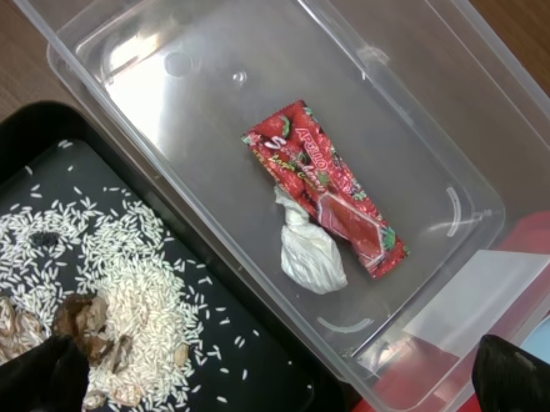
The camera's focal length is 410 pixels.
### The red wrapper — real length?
Roughly 13.4 centimeters.

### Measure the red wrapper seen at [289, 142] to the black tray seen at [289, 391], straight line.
Roughly 17.0 centimeters.

